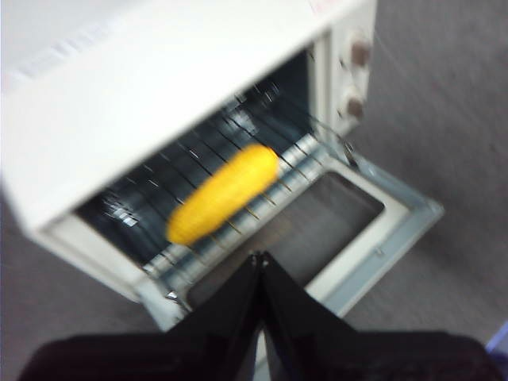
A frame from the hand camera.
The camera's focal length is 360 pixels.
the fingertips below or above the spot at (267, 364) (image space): above
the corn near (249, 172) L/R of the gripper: left
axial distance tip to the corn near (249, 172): 0.241 m
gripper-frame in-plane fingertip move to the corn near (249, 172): 0.011 m to the left / 0.039 m down
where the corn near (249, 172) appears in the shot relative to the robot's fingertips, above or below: above
